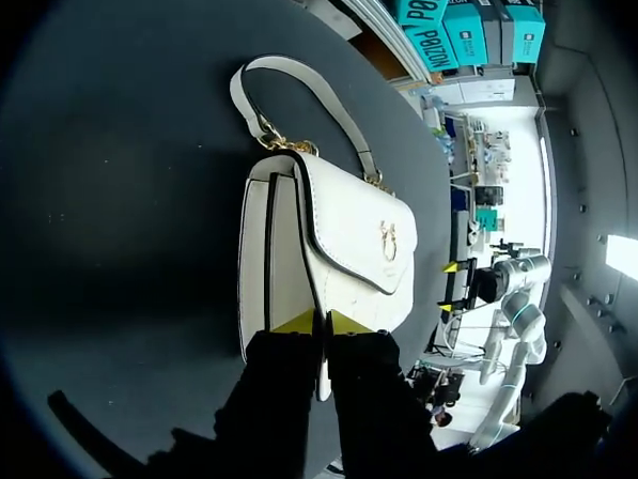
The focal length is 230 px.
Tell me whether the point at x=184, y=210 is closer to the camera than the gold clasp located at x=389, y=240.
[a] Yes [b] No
[a]
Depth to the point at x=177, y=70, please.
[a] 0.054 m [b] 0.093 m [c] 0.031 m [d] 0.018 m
[b]
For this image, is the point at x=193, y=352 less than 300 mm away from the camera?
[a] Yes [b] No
[a]
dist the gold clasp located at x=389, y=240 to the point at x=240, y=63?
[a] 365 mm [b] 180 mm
[b]
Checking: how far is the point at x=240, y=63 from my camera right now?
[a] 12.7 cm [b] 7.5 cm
[a]
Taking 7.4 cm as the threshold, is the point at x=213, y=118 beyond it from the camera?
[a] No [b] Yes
[b]
